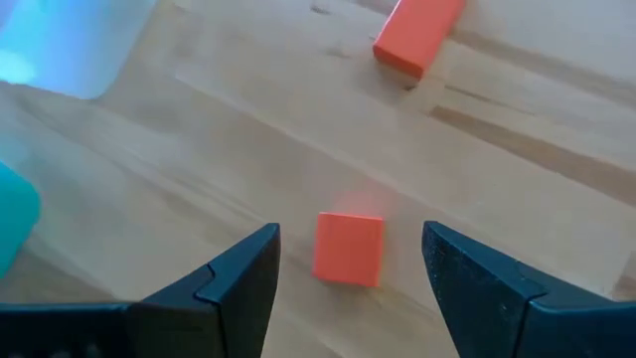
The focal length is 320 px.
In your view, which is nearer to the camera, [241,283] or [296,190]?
[241,283]

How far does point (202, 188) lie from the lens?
19.7 cm

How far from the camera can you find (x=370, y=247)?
0.477 feet

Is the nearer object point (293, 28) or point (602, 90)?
point (602, 90)

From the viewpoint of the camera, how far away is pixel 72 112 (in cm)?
22.3

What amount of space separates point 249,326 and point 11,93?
11.14 inches

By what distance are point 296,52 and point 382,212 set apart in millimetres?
109

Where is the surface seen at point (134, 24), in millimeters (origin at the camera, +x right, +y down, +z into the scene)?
(-130, -107, 220)

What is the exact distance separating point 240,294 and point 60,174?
8.75 inches

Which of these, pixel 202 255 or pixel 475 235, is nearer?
pixel 475 235

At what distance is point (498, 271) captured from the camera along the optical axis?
70 millimetres

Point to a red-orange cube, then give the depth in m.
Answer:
(349, 248), 0.147 m

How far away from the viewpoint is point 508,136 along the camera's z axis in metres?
0.168

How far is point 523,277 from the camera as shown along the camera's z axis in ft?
0.218

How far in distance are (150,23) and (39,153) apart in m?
0.120

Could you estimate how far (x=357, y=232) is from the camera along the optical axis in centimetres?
14.7

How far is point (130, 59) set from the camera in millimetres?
219

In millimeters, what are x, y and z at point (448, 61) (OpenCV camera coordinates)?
(70, -66, 179)
